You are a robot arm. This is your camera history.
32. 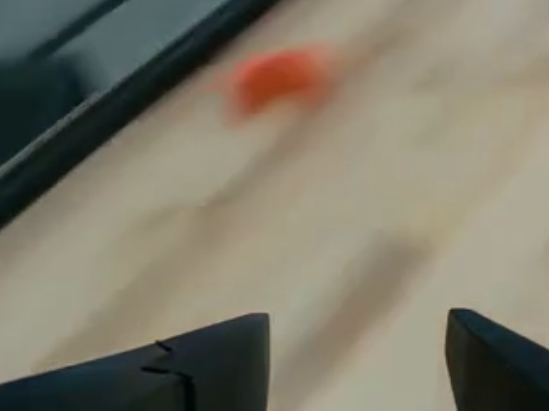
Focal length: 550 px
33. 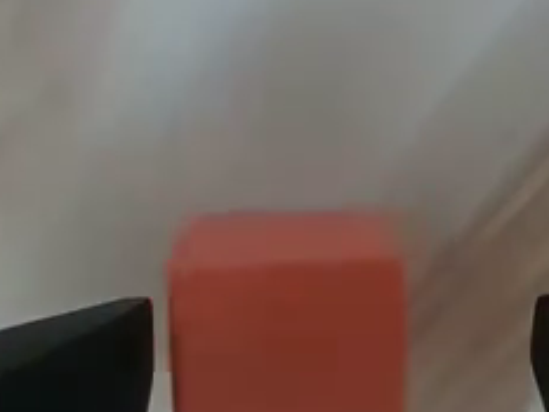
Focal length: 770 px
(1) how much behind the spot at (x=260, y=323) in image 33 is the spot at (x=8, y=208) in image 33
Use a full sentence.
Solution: The depth offset of the spot at (x=8, y=208) in image 33 relative to the spot at (x=260, y=323) in image 33 is 0.032 meters.
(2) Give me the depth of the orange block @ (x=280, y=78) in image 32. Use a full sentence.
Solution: In camera coordinates, the orange block @ (x=280, y=78) in image 32 has a depth of 0.382 meters.
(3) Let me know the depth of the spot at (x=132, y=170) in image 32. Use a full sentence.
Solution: The depth of the spot at (x=132, y=170) in image 32 is 0.377 meters.
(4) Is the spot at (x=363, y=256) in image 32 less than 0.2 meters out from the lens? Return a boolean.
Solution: False
